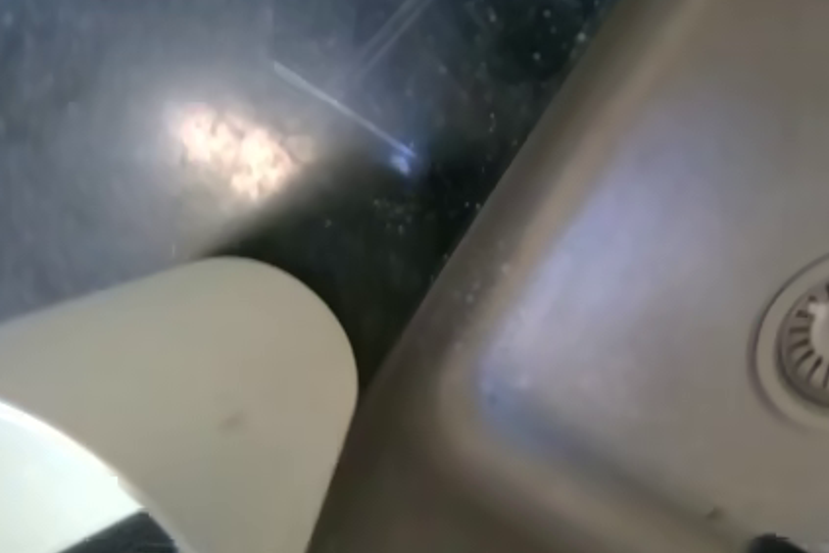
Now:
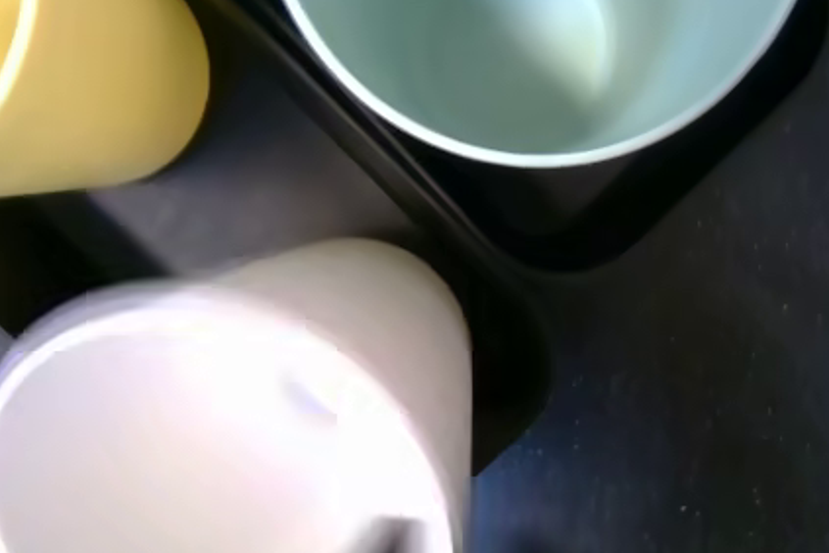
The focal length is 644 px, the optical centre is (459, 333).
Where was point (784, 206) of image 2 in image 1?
out of view
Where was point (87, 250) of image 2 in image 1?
out of view
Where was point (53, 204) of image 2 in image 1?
out of view
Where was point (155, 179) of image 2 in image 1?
out of view
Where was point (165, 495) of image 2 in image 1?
out of view
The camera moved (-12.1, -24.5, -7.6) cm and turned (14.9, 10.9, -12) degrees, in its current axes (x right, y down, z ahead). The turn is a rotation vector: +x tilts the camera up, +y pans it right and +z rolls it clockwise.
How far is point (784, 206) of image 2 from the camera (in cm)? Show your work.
Same point in image 1: out of view, so can't triangulate
Depth ≈ 16.6 cm
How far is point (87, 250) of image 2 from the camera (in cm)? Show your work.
Same point in image 1: out of view, so can't triangulate
Depth ≈ 16.8 cm
